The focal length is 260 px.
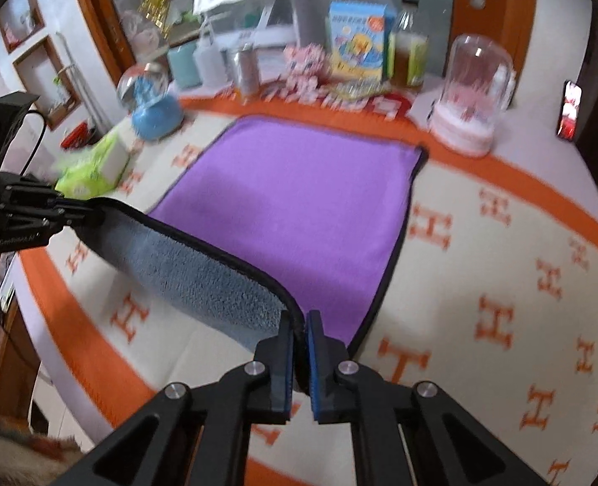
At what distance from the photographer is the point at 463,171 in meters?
0.283

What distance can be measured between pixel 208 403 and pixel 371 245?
20.2cm

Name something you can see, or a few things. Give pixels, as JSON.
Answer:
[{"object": "glass dome", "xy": [474, 96]}, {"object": "phone", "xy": [568, 108]}]

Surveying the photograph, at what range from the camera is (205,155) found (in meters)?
0.336

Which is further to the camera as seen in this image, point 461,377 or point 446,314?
point 446,314

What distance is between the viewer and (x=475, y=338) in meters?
0.179

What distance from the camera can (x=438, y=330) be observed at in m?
0.190

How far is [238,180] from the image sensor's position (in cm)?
30.0

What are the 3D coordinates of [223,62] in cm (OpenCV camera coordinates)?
(-17.1, -41.5, 46.3)

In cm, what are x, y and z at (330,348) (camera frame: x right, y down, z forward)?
(1.2, 3.9, 9.0)

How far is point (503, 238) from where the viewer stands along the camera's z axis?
226 millimetres

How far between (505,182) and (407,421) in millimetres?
361

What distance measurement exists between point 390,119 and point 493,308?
1.009ft

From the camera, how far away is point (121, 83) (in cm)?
30.5

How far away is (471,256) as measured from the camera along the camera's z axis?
22.1cm

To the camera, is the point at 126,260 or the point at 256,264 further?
the point at 256,264

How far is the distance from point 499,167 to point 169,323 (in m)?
0.471
